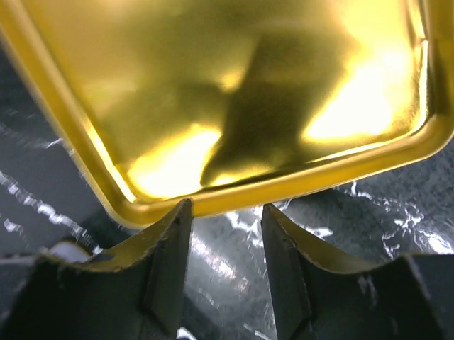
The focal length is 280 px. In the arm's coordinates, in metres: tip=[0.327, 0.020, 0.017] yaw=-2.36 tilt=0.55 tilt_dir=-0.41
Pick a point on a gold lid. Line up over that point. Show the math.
Gold lid: pixel (233, 86)
Spot straight below the gripper: (228, 205)
Error right in the picture: about 0.003 m
Error up in the picture: about 0.063 m
Picture right, in the arm's axes = (cos(yaw), sin(yaw)) = (cos(-2.36), sin(-2.36)) = (-0.710, -0.704)
Picture up, in the arm's axes = (-sin(yaw), cos(yaw)) = (0.704, -0.710)
Move = error right * picture right + error up * picture up = 0.003 * (-0.710, -0.704) + 0.063 * (0.704, -0.710) = (0.042, -0.047) m
Target = tip + move = (0.327, 0.020) + (0.042, -0.047) = (0.369, -0.027) m
Distance to move = sqrt(0.042^2 + (-0.047)^2) = 0.063 m
Lined up to begin with (within 0.02 m)? 0.063 >= 0.02, so no
